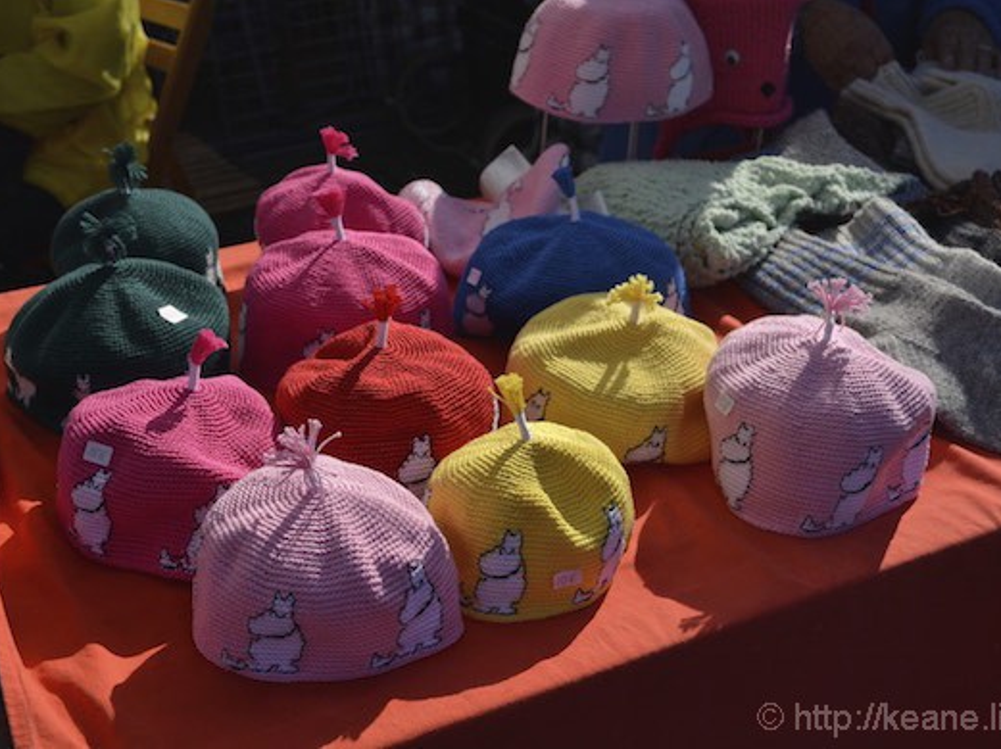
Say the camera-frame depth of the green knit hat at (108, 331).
It's roughly 147.0 centimeters from the lens.
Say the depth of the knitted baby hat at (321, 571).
It's roughly 124.2 centimeters from the lens.
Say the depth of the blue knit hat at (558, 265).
It's roughly 160.6 centimeters from the lens.
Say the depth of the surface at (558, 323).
It's roughly 151.1 centimeters from the lens.
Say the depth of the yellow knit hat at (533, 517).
It's roughly 130.6 centimeters from the lens.
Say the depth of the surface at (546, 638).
It's roughly 133.1 centimeters from the lens.
